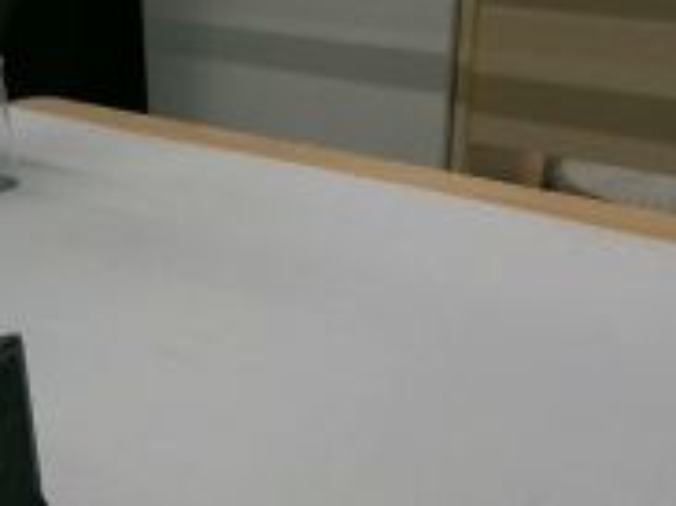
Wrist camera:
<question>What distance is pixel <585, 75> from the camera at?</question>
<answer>Looks like 1454 millimetres.</answer>
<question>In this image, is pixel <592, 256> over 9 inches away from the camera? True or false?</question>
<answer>true</answer>
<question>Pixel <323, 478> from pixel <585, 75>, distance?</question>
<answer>Estimated: 1343 millimetres.</answer>
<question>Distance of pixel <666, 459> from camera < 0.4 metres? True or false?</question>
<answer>true</answer>
